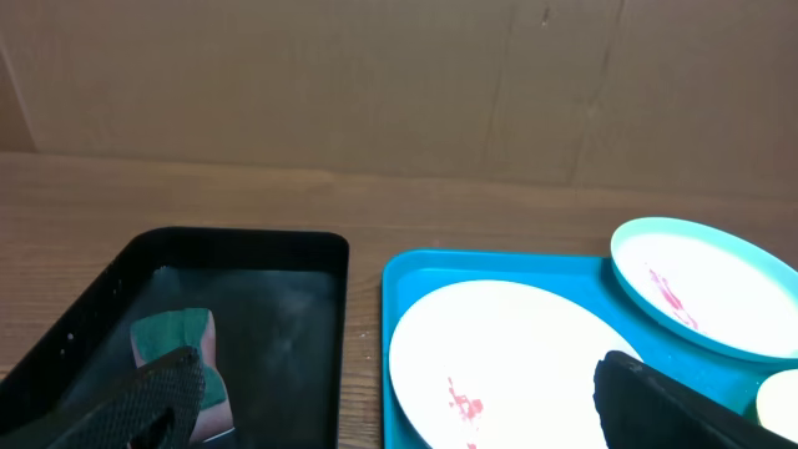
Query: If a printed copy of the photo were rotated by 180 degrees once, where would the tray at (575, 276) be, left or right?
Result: left
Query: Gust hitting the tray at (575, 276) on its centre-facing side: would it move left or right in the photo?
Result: right
